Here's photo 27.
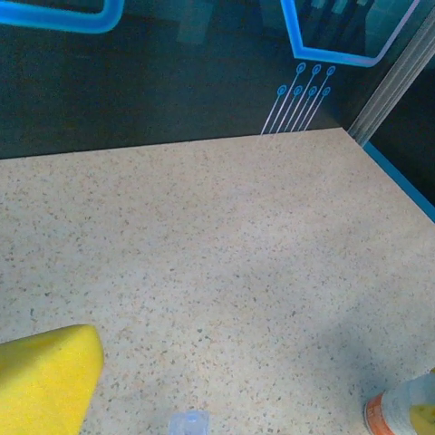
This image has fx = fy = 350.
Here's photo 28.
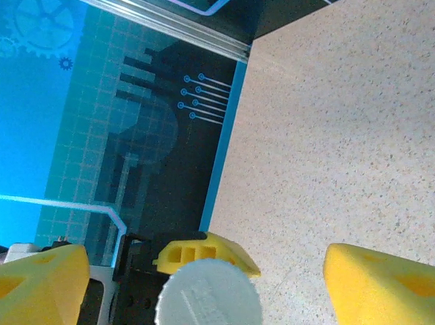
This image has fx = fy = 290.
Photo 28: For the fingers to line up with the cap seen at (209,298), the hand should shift 0.2 cm right.
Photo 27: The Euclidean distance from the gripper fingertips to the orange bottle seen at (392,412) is 28.1 cm.
